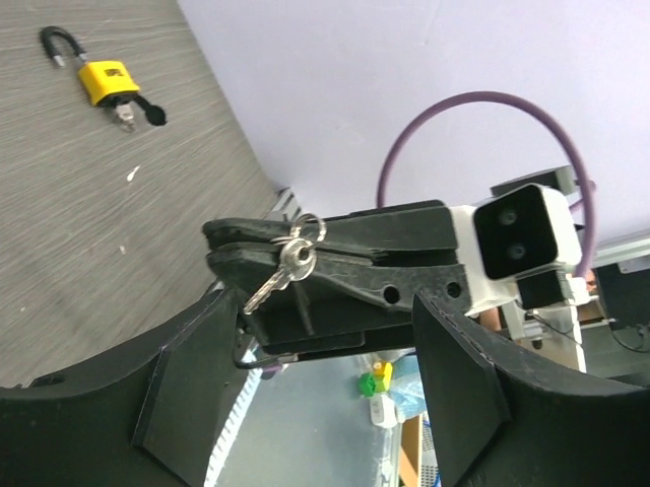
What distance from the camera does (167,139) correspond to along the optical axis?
1.727ft

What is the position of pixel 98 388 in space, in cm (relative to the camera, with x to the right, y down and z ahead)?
(-3.3, 2.1, 6.4)

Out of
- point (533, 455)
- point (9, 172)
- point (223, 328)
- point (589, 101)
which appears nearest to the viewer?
point (533, 455)

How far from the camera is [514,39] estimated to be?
62.3cm

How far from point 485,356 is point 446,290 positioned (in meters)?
0.114

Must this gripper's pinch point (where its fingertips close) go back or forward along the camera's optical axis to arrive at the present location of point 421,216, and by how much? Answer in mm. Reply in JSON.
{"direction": "forward", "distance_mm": 57}

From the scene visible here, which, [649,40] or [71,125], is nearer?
[71,125]

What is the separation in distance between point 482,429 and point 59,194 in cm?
39.4

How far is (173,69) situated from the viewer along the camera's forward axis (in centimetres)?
58.2

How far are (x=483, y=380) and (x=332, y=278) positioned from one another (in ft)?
0.307

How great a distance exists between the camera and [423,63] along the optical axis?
2.165 feet

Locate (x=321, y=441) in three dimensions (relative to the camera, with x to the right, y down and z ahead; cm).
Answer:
(-0.5, 29.3, 64.4)

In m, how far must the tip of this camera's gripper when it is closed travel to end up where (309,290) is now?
0.040

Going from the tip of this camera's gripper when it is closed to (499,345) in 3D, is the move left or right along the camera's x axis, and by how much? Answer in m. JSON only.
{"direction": "right", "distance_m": 0.038}

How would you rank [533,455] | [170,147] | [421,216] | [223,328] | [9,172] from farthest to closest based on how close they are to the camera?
[170,147] → [9,172] → [421,216] → [223,328] → [533,455]

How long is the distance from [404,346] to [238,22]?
62.9 centimetres

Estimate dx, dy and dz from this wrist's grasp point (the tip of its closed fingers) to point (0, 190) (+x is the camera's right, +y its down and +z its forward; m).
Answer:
(-0.241, -0.059, 0.178)

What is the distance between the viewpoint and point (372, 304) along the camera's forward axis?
0.200 metres

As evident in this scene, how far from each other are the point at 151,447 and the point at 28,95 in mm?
400

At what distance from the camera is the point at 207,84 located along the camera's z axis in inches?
25.66

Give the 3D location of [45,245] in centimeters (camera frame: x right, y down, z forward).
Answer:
(-22.1, 0.1, 34.7)

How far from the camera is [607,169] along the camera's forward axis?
68.6cm

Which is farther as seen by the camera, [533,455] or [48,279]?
[48,279]

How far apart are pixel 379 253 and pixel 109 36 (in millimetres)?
459

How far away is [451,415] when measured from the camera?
101 millimetres

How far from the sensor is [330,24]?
2.156 feet
